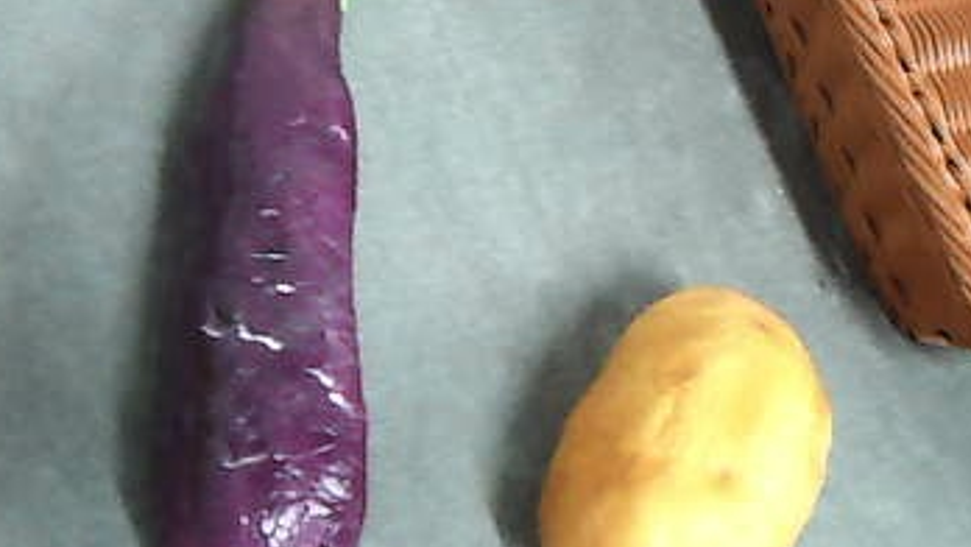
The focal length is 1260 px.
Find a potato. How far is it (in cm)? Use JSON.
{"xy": [690, 464], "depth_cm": 26.9}
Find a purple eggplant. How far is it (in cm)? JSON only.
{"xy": [260, 389], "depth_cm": 23.0}
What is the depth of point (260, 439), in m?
0.227
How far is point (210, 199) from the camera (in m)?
0.249
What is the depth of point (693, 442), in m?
0.271
